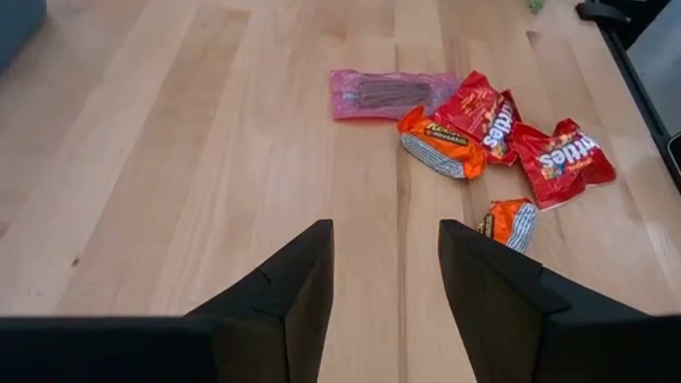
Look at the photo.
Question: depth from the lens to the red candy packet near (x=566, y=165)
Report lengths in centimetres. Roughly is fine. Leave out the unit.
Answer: 29

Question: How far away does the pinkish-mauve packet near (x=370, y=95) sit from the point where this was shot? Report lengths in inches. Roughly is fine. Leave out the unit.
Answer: 13

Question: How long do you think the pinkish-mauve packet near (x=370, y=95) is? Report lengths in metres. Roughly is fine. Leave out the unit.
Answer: 0.10

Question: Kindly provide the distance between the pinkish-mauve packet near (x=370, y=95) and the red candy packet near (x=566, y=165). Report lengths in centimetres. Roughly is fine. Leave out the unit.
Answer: 16

